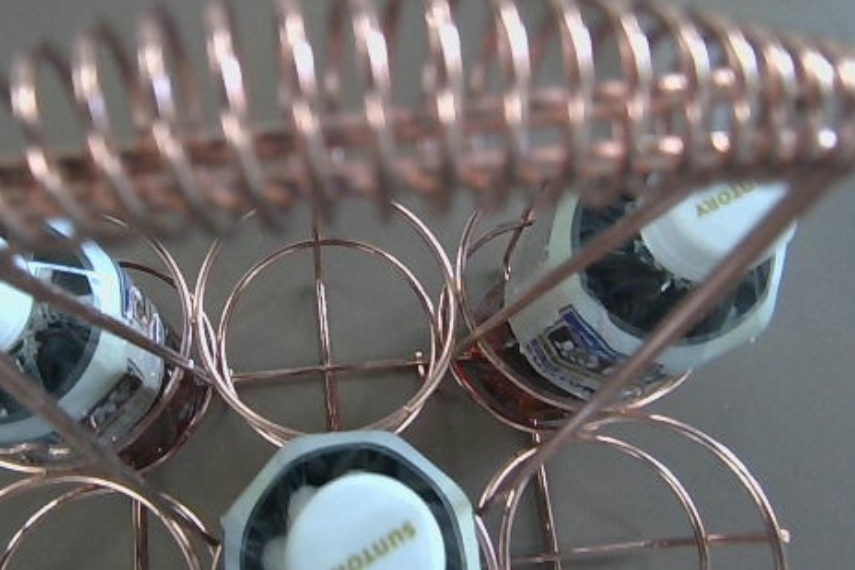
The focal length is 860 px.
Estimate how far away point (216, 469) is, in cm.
37.4
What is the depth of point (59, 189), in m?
0.07
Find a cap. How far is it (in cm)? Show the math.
Location: (367, 554)
Endpoints: (286, 558), (445, 558)
Size in pixels = 445 - 286 = 159 px
Physical size ~ 3.0 cm
Depth = focal length * physical size / size in pixels = 860 * 3.0 / 159 = 16.2 cm
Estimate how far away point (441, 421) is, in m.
0.38
